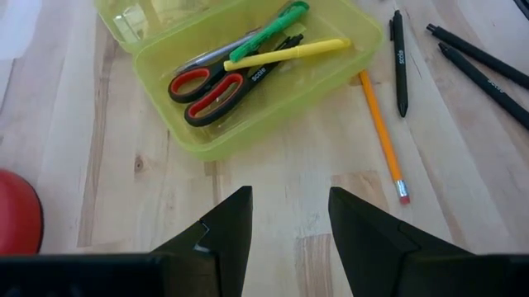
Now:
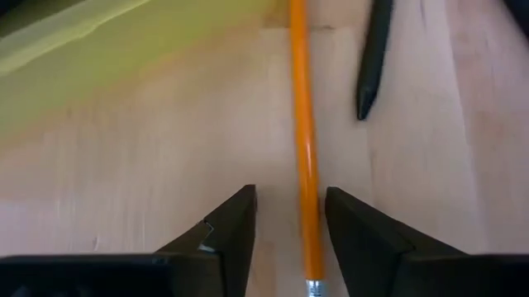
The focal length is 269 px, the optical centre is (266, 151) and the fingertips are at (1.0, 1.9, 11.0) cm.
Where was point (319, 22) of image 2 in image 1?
[374, 81]
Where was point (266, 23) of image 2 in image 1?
[352, 84]
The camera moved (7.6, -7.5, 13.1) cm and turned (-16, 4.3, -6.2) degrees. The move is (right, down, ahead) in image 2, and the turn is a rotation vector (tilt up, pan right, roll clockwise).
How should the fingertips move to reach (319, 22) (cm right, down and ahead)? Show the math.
Same point in image 1: (374, 81)
Lens distortion: small
With the camera's turn undone = (374, 81) rotated by (16, -4.3, 6.2) degrees = (374, 9)
Parallax in x = 374 − 319 = 55 px
Pixels from centre = 374 − 266 = 108 px
Depth = (focal length × move right − pixels from centre × move ahead) / parallax = (269 × 7.6 − 108 × 13.1) / 55 = (2044.4 − 1414.8) / 55 = 629.6 / 55 = 11.4 cm
Right of the camera = (x − centre x) × depth / focal length = (319 − 266) × 11.4 / 269 = 2.2 cm
Down from the camera = (y − centre y) × depth / focal length = (22 − 151) × 11.4 / 269 = -5.5 cm
From the fingertips = (right, down, depth) − fingertips = (2.2, -5.5, 11.4) − (1.0, 1.9, 11.0) = (1.2, -7.4, 0.4) cm
Is that point where the fingertips would close? no
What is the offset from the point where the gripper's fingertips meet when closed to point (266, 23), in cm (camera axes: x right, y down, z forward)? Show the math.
Same point in image 1: (352, 84)
Lens distortion: small
With the camera's turn undone = (352, 84) rotated by (16, -4.3, 6.2) degrees = (350, 9)
Parallax in x = 350 − 266 = 84 px
Pixels from centre = 350 − 266 = 84 px
Depth = (focal length × move right − pixels from centre × move ahead) / parallax = (269 × 7.6 − 84 × 13.1) / 84 = (2044.4 − 1100.4) / 84 = 944 / 84 = 11.2 cm
Right of the camera = (x − centre x) × depth / focal length = (266 − 266) × 11.2 / 269 = 0.0 cm
Down from the camera = (y − centre y) × depth / focal length = (23 − 151) × 11.2 / 269 = -5.3 cm
From the fingertips = (right, down, depth) − fingertips = (0.0, -5.3, 11.2) − (1.0, 1.9, 11.0) = (-1.0, -7.2, 0.2) cm
Is that point where the fingertips would close? no
